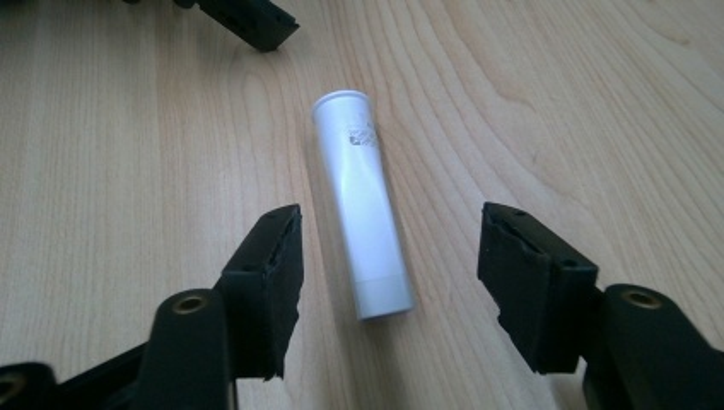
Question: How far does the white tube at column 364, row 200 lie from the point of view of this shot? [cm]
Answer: Looks like 13.6 cm.

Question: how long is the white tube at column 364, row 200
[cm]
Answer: Probably 8.8 cm.

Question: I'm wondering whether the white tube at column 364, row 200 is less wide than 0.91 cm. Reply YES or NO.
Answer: NO

